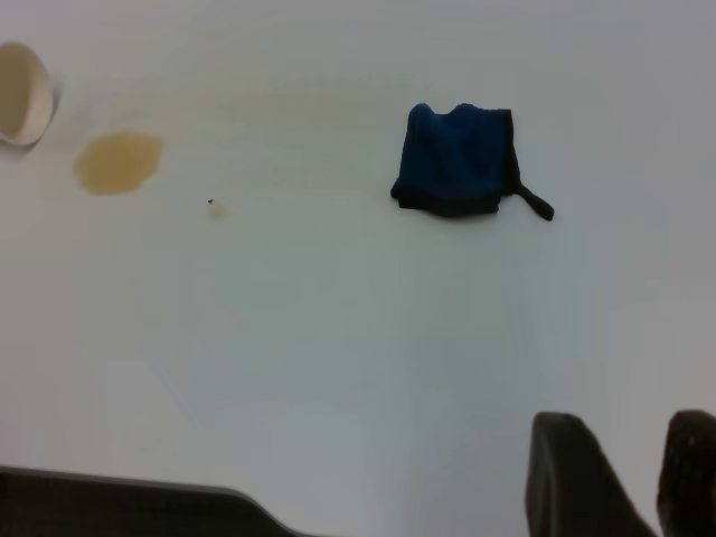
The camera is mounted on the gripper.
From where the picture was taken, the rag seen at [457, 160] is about 23.5 inches away.
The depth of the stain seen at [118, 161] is 24.7 inches.
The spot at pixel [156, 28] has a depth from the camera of 28.7 inches.
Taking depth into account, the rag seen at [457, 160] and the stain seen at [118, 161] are 12.1 inches apart.
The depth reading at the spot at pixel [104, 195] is 23.9 inches.
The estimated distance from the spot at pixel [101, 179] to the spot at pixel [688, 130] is 21.1 inches.
